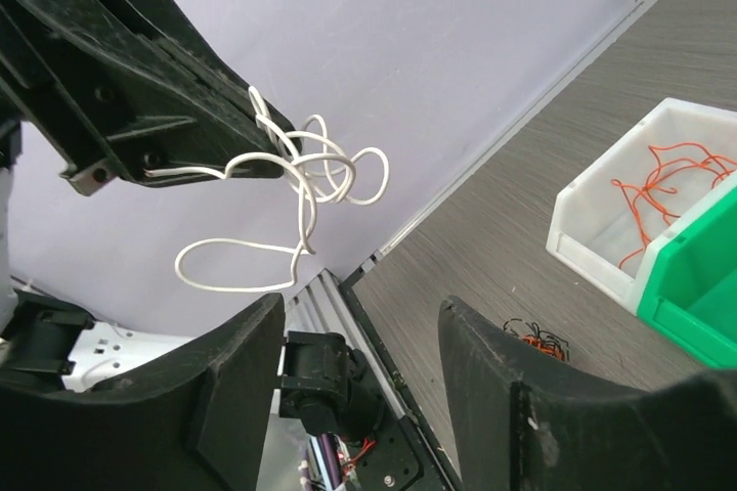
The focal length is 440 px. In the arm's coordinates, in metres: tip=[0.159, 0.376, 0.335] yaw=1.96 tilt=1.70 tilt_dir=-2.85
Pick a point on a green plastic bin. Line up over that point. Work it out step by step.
Green plastic bin: pixel (724, 301)
Spot straight below the gripper: below the image
Error right in the image ~ 0.145 m
Error up in the image ~ 0.146 m
Image right, in the arm's axes = (cos(yaw), sin(yaw)) = (cos(1.96), sin(1.96)) = (-0.379, 0.925)
Image up, in the arm's axes = (-sin(yaw), cos(yaw)) = (-0.925, -0.379)
Move = error right * image right + error up * image up = 0.145 * (-0.379, 0.925) + 0.146 * (-0.925, -0.379) = (-0.190, 0.079) m
Goal = tip + move = (0.159, 0.376) + (-0.190, 0.079) = (-0.031, 0.455) m
Length of the move = sqrt((-0.190)**2 + 0.079**2) = 0.206 m
Lined up before moving (within 0.02 m)? 0.206 >= 0.02, so no
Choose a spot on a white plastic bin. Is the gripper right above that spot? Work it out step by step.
White plastic bin: pixel (594, 237)
Spot straight below the gripper: below the image
Error right in the image ~ 0.085 m
Error up in the image ~ 0.268 m
Image right, in the arm's axes = (cos(yaw), sin(yaw)) = (cos(1.96), sin(1.96)) = (-0.379, 0.925)
Image up, in the arm's axes = (-sin(yaw), cos(yaw)) = (-0.925, -0.379)
Move = error right * image right + error up * image up = 0.085 * (-0.379, 0.925) + 0.268 * (-0.925, -0.379) = (-0.280, -0.023) m
Goal = tip + move = (0.159, 0.376) + (-0.280, -0.023) = (-0.121, 0.353) m
Length of the move = sqrt((-0.280)**2 + (-0.023)**2) = 0.281 m
Lined up (within 0.02 m)? 0.281 >= 0.02, so no
